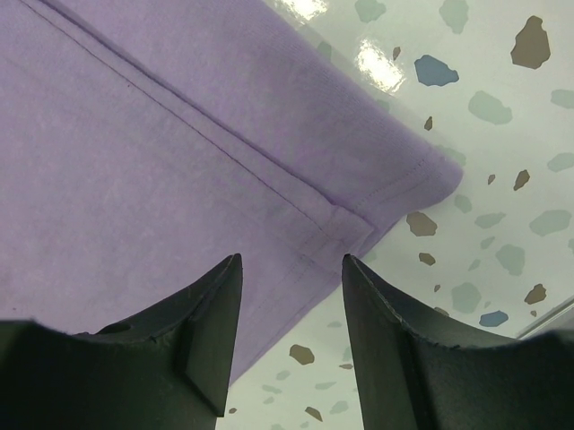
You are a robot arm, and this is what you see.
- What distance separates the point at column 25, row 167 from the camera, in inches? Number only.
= 7.2
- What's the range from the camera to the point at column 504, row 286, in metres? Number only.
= 0.196
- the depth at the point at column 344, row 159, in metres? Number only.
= 0.168
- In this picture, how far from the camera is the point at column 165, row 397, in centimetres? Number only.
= 6.4
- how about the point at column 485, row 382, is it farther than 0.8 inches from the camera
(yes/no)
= yes
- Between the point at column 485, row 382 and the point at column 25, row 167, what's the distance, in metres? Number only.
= 0.222
